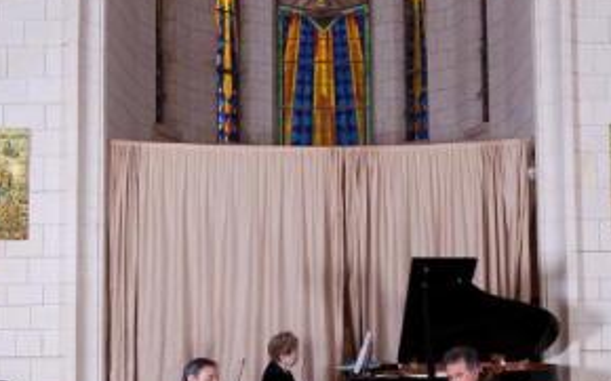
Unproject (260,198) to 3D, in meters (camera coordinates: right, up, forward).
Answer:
(-0.38, -0.08, 7.99)

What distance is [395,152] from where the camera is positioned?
8.06m

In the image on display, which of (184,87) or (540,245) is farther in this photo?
(184,87)

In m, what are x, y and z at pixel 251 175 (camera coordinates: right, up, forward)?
(-0.45, 0.12, 8.01)

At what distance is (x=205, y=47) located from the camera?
36.3 ft

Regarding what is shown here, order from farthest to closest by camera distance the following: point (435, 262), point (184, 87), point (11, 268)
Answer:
point (184, 87) → point (11, 268) → point (435, 262)

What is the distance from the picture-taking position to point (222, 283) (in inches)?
310

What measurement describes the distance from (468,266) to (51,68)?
3.73 meters

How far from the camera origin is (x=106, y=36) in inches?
312

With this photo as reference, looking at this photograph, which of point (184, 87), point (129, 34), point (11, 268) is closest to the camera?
point (11, 268)

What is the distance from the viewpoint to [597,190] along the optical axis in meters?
7.34

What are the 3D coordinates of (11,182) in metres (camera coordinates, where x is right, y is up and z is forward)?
(-2.33, 0.06, 7.52)

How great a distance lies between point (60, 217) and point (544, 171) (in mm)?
3923

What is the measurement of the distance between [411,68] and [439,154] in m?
3.77

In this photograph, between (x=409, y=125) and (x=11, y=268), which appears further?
(x=409, y=125)

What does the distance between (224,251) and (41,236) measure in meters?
1.48

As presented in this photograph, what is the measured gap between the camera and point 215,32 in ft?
37.1

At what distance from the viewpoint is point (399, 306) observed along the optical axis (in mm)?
7794

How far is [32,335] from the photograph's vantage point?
7364 mm

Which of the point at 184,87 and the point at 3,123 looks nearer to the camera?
the point at 3,123

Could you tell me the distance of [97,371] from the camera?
7.47 meters

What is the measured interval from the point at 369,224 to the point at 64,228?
8.25 ft

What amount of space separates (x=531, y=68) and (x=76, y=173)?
388 centimetres
